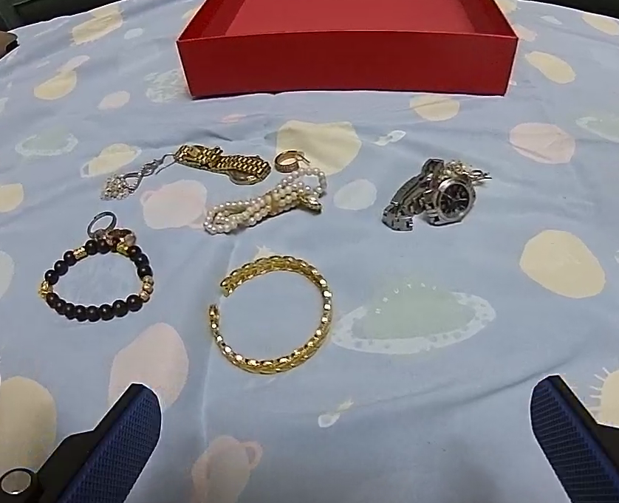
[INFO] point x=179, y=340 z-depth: 20.3 cm
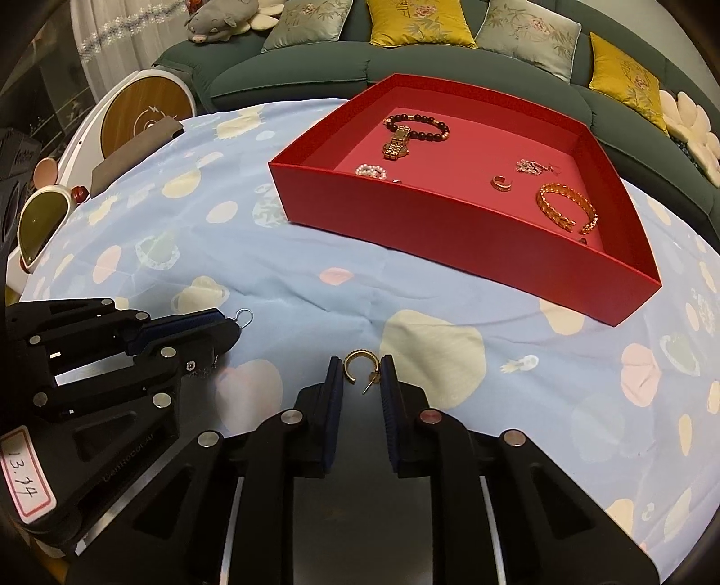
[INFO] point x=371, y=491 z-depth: 9.6 cm
